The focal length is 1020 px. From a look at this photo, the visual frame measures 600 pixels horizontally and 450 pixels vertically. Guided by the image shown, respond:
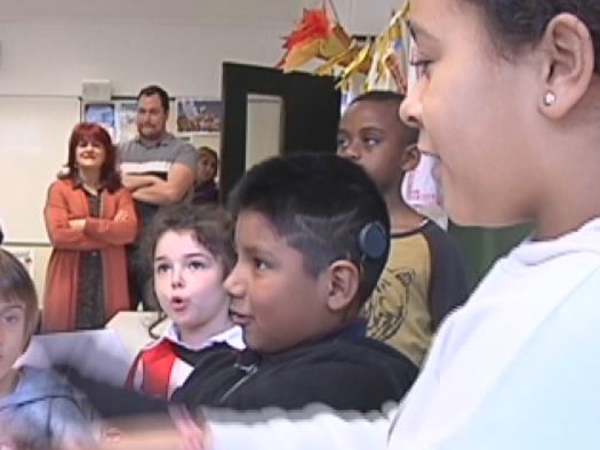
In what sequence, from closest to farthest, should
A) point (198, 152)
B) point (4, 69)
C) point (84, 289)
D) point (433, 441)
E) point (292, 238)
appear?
point (433, 441) → point (292, 238) → point (84, 289) → point (198, 152) → point (4, 69)

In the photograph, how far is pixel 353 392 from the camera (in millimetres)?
1153

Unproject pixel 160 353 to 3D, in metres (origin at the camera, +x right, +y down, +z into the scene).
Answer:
(-0.25, 0.23, 1.79)

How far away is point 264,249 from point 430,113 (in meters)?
0.69

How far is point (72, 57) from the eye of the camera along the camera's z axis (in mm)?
7062

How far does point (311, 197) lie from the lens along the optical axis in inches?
51.6

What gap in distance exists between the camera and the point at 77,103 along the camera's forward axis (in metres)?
7.11

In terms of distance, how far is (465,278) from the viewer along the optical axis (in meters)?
2.21

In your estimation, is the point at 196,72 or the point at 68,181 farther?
the point at 196,72

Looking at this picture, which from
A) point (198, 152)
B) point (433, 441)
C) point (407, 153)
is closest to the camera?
point (433, 441)

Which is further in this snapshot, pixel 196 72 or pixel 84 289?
pixel 196 72

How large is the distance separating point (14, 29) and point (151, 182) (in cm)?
283

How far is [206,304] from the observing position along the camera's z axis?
1847 millimetres

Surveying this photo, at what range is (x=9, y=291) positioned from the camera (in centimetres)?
172

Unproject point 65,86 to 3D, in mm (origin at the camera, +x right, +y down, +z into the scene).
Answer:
(-1643, -974, 7083)

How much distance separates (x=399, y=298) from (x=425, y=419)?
1.59 metres

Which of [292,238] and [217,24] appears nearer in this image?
[292,238]

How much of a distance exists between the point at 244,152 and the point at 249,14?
264 cm

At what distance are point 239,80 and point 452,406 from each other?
4310mm

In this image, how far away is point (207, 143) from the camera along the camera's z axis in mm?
7187

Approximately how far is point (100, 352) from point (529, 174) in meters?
0.47

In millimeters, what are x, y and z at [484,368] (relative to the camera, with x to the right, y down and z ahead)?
(91, 71, 512)

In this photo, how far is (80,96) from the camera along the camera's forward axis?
709cm
